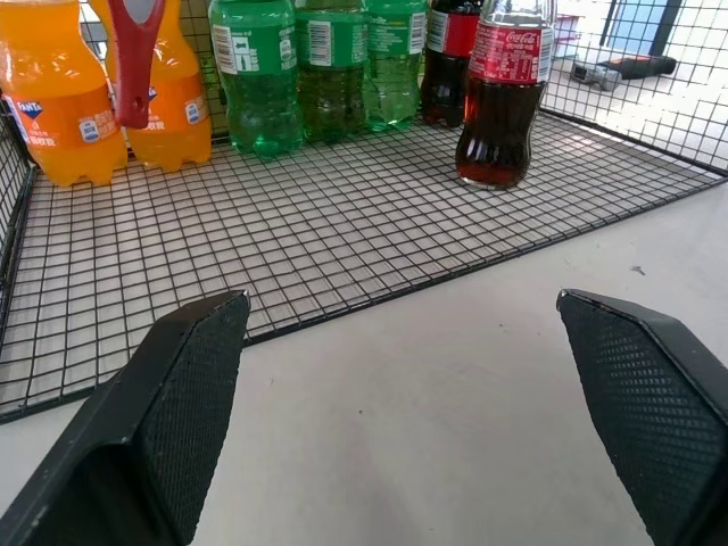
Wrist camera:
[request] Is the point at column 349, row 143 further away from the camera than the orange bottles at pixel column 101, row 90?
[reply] yes
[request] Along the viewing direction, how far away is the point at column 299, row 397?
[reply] about 19.3 centimetres
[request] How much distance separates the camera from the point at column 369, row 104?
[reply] about 43.9 centimetres
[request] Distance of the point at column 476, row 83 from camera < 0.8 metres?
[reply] yes
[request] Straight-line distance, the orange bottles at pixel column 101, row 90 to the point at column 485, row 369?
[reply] about 31.9 centimetres
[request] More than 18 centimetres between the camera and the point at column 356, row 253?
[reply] yes
